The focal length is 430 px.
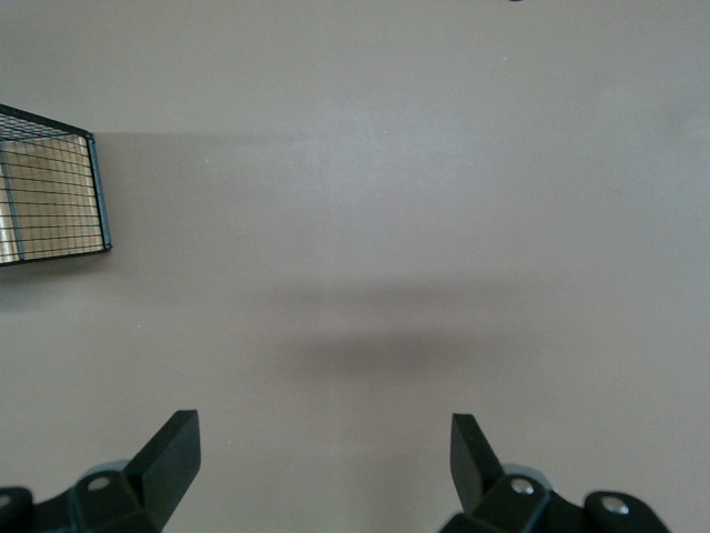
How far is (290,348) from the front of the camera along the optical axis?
0.583m

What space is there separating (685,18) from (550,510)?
64.3cm

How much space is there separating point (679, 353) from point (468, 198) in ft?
1.154

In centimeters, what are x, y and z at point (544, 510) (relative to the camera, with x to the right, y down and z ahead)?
(4.3, 5.6, 9.8)

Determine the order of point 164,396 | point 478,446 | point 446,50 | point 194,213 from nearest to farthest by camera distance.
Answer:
point 478,446, point 446,50, point 194,213, point 164,396

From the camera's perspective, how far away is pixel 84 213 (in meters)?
0.554

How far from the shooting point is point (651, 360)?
56.9 cm

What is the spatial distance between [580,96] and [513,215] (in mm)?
166

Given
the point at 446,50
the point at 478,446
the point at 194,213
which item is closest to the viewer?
the point at 478,446

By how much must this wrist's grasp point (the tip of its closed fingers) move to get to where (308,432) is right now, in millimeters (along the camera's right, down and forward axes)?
(-57, 170, 435)

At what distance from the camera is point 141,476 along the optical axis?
11.2 centimetres

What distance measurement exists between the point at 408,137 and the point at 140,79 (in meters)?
0.349

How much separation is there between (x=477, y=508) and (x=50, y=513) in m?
0.102

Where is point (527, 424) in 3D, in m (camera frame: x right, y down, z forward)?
(0.233, 0.215, 0.587)

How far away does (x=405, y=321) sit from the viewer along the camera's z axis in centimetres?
57.2

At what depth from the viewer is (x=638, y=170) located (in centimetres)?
53.6

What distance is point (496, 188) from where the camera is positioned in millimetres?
545

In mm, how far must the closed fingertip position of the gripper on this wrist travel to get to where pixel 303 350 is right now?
427

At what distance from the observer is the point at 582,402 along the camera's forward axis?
1.903ft

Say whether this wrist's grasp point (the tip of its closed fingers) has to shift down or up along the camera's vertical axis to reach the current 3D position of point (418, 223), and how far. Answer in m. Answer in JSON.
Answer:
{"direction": "up", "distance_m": 0.117}

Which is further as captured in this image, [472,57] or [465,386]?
[465,386]

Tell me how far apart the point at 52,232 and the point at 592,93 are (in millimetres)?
707

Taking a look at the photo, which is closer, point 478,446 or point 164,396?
point 478,446

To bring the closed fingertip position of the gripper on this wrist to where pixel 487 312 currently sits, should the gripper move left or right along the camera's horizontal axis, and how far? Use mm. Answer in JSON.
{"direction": "right", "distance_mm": 182}

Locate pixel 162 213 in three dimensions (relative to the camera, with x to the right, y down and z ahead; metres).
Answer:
(-0.257, -0.072, 0.564)

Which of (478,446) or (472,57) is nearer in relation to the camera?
(478,446)

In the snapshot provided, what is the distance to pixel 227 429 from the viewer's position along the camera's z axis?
1.975 ft
